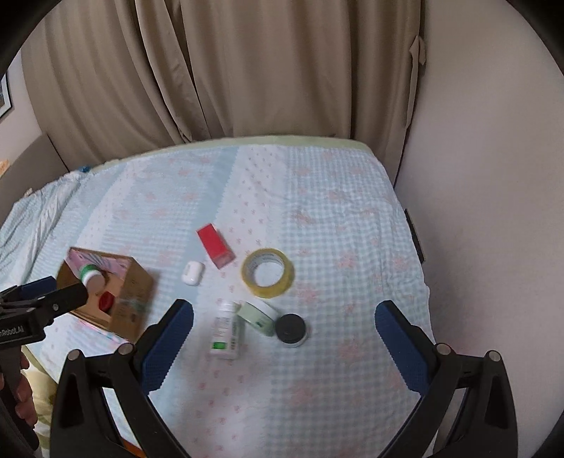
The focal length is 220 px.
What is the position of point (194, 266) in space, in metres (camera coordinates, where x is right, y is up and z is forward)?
(-0.190, -0.055, 0.444)

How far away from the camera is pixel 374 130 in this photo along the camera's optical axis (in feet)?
2.470

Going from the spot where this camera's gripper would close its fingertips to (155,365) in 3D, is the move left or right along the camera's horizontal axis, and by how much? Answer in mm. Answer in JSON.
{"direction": "left", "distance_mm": 51}

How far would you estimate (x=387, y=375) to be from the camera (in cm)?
28.8

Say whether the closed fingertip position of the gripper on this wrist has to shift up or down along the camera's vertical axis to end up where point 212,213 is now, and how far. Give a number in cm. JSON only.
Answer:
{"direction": "up", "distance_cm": 11.0}

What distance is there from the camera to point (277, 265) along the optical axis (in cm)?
44.7

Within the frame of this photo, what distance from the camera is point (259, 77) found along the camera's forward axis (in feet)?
1.970

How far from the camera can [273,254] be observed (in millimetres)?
428

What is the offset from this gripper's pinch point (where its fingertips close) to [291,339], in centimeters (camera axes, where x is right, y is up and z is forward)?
(1.4, -11.8, 18.8)

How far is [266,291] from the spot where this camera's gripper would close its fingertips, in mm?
270

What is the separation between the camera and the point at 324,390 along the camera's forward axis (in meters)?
0.288

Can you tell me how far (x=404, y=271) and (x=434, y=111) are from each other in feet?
1.703

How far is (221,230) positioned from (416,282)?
1.502 feet

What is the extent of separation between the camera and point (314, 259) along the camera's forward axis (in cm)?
44.5

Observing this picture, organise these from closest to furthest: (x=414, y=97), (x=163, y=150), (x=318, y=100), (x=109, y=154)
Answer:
(x=414, y=97) < (x=318, y=100) < (x=163, y=150) < (x=109, y=154)

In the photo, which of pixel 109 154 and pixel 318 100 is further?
pixel 109 154

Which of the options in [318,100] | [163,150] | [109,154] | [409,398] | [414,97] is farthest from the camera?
[109,154]

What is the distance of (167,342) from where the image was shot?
0.253ft

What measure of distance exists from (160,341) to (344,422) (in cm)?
34.4

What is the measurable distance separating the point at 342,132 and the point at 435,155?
1.293 feet

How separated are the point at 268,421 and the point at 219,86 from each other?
101.9 cm

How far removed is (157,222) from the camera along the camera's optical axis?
0.545 meters

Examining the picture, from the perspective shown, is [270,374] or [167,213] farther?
[167,213]

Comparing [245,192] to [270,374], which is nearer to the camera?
[270,374]

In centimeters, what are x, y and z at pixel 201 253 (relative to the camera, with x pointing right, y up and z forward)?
(-18.6, -2.9, 47.7)

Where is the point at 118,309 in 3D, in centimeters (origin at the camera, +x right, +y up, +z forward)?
(-30.7, -12.8, 30.7)

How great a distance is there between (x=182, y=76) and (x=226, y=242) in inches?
29.74
